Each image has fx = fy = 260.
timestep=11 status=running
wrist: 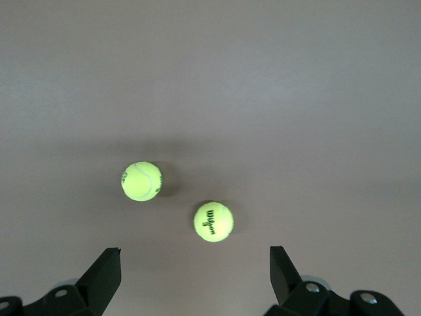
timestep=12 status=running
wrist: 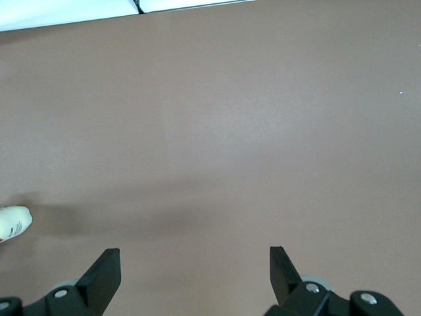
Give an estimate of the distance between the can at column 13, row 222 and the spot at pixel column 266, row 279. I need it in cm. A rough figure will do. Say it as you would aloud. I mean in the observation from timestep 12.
Sixty centimetres.
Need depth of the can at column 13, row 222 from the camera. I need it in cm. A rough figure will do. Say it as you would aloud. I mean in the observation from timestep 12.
Fifty-six centimetres.
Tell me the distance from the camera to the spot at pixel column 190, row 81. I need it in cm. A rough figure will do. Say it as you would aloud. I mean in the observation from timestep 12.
Sixty-one centimetres.
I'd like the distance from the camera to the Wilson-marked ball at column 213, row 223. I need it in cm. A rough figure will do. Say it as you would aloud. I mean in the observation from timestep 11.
Forty-three centimetres.
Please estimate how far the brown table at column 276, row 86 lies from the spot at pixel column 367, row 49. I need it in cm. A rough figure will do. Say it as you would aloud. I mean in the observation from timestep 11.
Sixteen centimetres.
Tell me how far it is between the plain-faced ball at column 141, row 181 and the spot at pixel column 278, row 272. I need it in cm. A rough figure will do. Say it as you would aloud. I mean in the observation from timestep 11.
Thirty-two centimetres.
